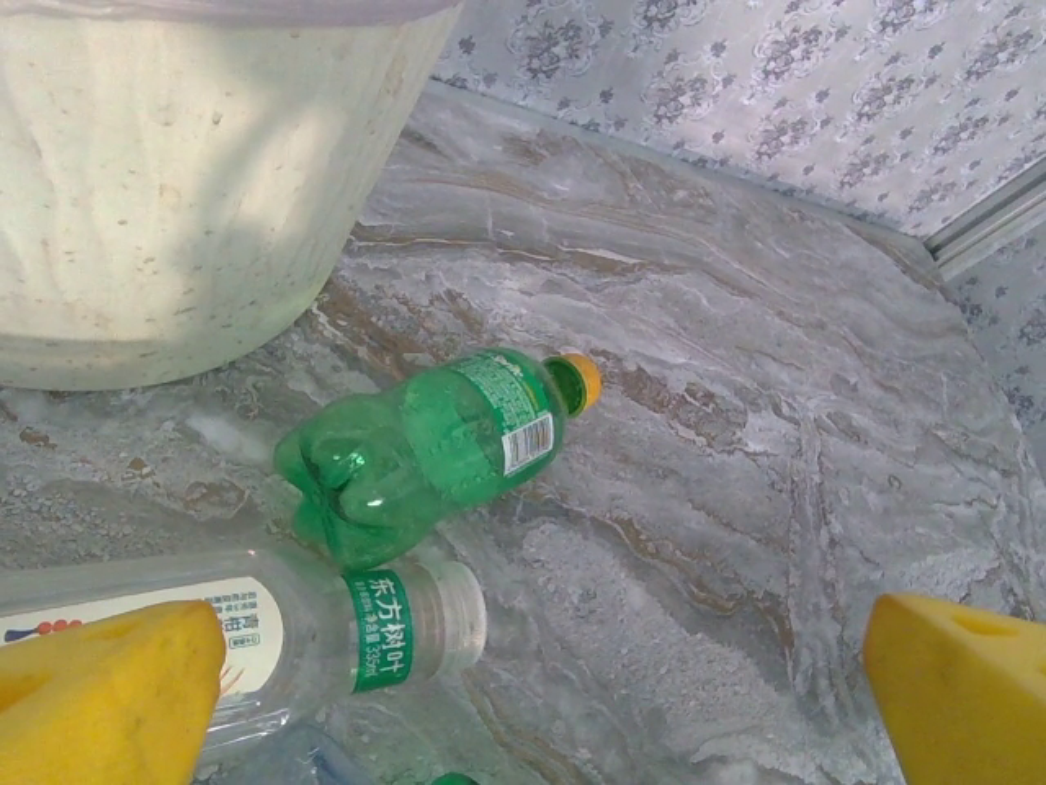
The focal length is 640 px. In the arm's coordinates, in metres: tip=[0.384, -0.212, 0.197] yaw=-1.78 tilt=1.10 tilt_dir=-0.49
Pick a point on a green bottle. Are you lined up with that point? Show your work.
Green bottle: at (435, 450)
Spot straight below the gripper: (328, 724)
Error right in the picture ~ 0.020 m
Error up in the picture ~ 0.090 m
Picture right, in the arm's axes = (cos(yaw), sin(yaw)) = (cos(-1.78), sin(-1.78)) = (-0.208, -0.978)
Picture up, in the arm's axes = (-sin(yaw), cos(yaw)) = (0.978, -0.208)
Move = error right * picture right + error up * picture up = 0.020 * (-0.208, -0.978) + 0.090 * (0.978, -0.208) = (0.084, -0.038) m
Target = tip + move = (0.384, -0.212) + (0.084, -0.038) = (0.468, -0.250) m
Length of the move = sqrt(0.084**2 + (-0.038)**2) = 0.092 m
Lined up (within 0.02 m)? 0.092 >= 0.02, so no
